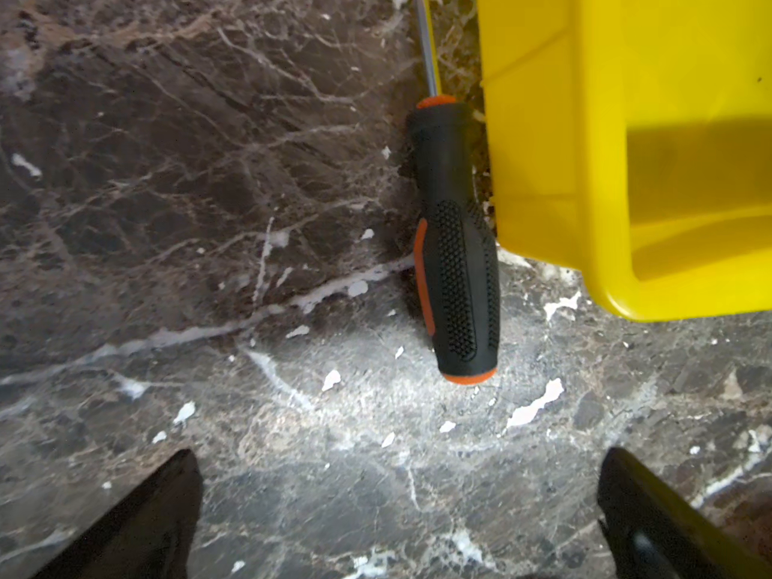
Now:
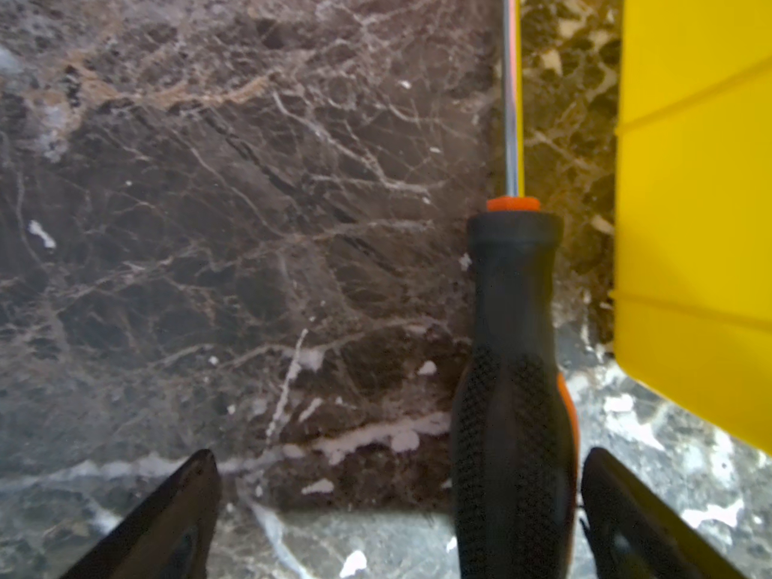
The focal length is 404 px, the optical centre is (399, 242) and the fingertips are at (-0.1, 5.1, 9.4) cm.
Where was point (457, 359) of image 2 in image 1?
[389, 224]
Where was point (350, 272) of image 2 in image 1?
[300, 169]
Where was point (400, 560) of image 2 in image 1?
[364, 371]
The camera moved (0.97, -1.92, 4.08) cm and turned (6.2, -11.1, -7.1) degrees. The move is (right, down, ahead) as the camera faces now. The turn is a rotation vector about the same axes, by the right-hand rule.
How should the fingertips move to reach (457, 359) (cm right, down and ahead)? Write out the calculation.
In image 1: (389, 224)
Lens distortion: small, but non-square pixels can throw off triangulation
Depth ~ 11.6 cm
Right of the camera ~ 1.7 cm
Down from the camera ~ 3.2 cm
From the fingertips = (right, down, depth) - fingertips = (1.7, 3.2, 11.6) - (-0.1, 5.1, 9.4) = (1.8, -1.9, 2.2) cm
Between the fingers? no
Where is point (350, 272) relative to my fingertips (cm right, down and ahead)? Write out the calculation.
In image 1: (300, 169)
Lens distortion: small, but non-square pixels can throw off triangulation
Depth ~ 11.5 cm
Right of the camera = (x - centre x) * depth / focal length = (350 - 399) * 11.5 / 404 = -1.4 cm
Down from the camera = (y - centre y) * depth / focal length = (272 - 242) * 11.5 / 404 = 0.9 cm
From the fingertips = (right, down, depth) - fingertips = (-1.4, 0.9, 11.5) - (-0.1, 5.1, 9.4) = (-1.3, -4.2, 2.1) cm
Between the fingers? no
